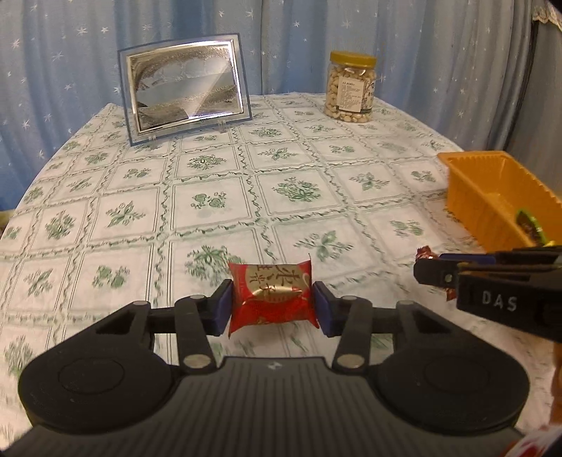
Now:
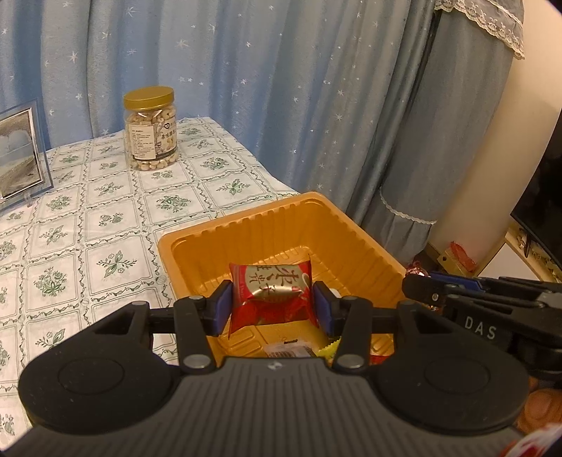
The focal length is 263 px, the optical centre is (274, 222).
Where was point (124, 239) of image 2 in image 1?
[368, 165]
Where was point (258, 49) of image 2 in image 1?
[403, 41]
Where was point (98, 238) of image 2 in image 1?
[339, 161]
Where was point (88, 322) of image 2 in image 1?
[364, 225]
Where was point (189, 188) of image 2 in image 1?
[399, 139]
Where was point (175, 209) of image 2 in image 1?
[399, 151]
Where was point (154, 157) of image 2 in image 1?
[358, 111]
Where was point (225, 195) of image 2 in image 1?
[430, 149]
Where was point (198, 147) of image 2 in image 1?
[382, 113]
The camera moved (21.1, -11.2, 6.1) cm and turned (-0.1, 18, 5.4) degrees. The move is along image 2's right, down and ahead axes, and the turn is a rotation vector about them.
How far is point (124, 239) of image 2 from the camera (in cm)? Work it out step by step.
Same point in image 1: (368, 165)
Lens distortion: too large to triangulate
Estimated depth: about 31.2 cm
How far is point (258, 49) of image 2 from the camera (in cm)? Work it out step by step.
Same point in image 1: (403, 41)
Lens distortion: too large to triangulate
Estimated depth: about 69.8 cm
